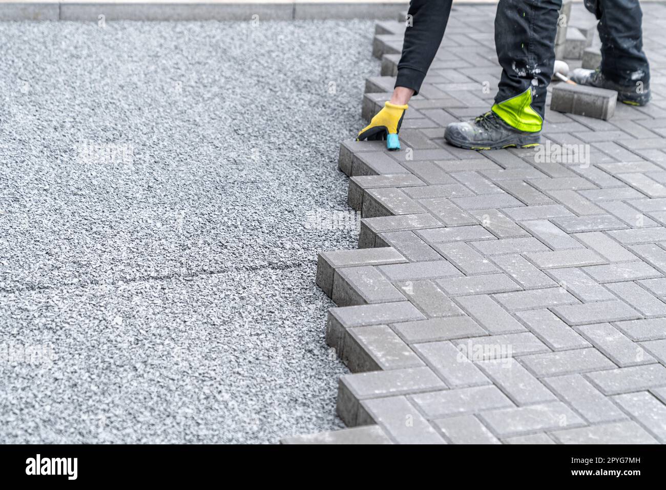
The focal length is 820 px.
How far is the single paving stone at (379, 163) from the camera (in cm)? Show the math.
Edges: (350, 173), (407, 170)
Actual size ≈ 27.0 cm
Apparent size = √((407 − 350)² + (173 − 170)²) = 57 px
Distance from the camera = focal length × actual size / apparent size = 820 × 27.0 / 57 = 388.4 cm
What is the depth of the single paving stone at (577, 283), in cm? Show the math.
Edges: (547, 271), (615, 298)
Actual size ≈ 26.9 cm
Apparent size = √((615 − 547)² + (298 − 271)²) = 73 px
Distance from the camera = focal length × actual size / apparent size = 820 × 26.9 / 73 = 302.2 cm
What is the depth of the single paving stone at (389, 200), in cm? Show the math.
Edges: (361, 213), (424, 209)
Actual size ≈ 27.1 cm
Apparent size = √((424 − 361)² + (213 − 209)²) = 63 px
Distance from the camera = focal length × actual size / apparent size = 820 × 27.1 / 63 = 352.7 cm
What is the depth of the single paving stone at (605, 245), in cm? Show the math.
Edges: (574, 234), (636, 259)
Actual size ≈ 26.9 cm
Apparent size = √((636 − 574)² + (259 − 234)²) = 67 px
Distance from the camera = focal length × actual size / apparent size = 820 × 26.9 / 67 = 329.2 cm
